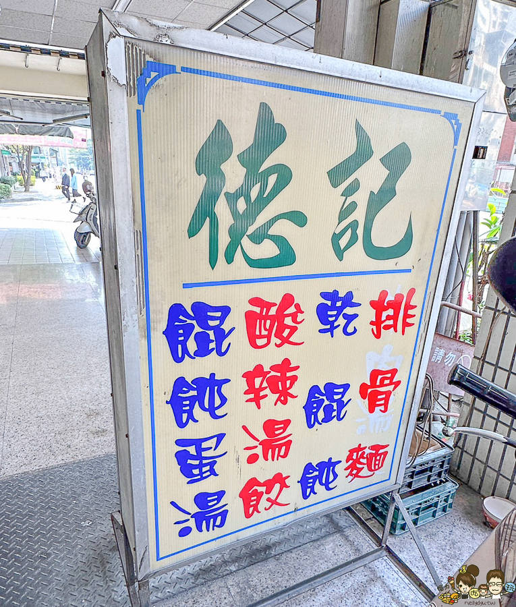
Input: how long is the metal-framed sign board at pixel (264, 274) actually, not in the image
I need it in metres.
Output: ~1.200m
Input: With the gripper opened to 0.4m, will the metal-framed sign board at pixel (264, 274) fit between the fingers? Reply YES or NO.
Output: NO
